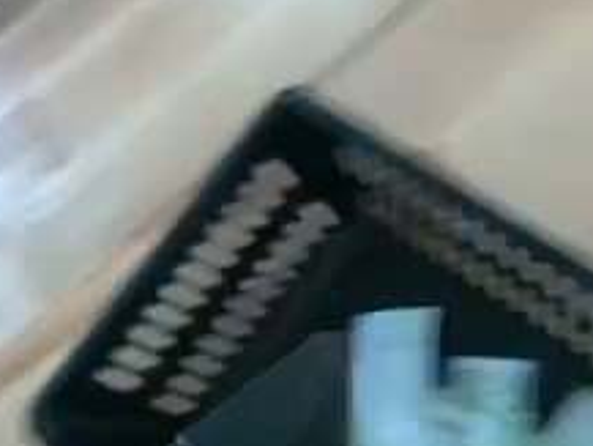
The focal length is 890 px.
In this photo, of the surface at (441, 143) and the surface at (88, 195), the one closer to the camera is the surface at (441, 143).
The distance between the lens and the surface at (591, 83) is 26.4 cm.
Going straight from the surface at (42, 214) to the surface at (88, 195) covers 1.9 cm.
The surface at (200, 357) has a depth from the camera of 26.1 cm.
